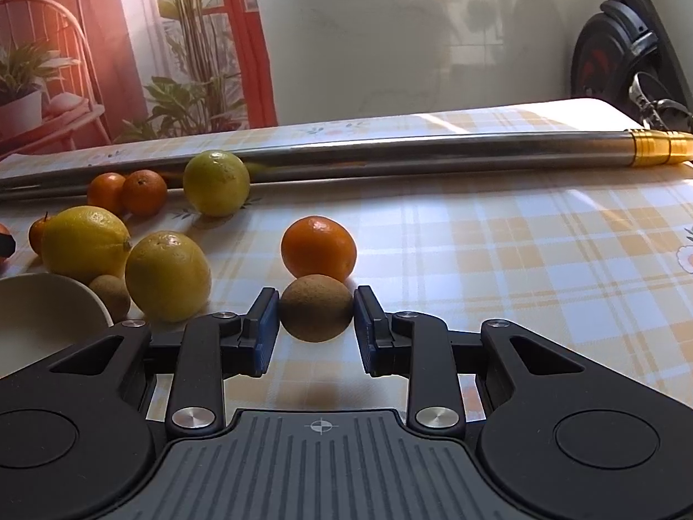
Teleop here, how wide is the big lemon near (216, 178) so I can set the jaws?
I'd put it at 4.7cm.
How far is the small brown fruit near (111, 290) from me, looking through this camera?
The camera is 20.5cm from the small brown fruit near (111, 290).
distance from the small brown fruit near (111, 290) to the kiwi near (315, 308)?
Looks like 13.5cm.
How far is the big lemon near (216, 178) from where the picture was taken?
Somewhere near 27.8cm.
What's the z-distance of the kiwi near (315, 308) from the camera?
13.1cm.
